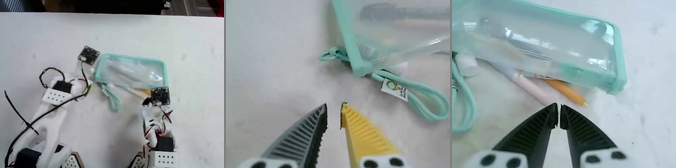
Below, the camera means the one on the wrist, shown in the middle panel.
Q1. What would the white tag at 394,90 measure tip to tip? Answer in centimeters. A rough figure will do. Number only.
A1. 3

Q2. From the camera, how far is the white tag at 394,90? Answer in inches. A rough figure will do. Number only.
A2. 7

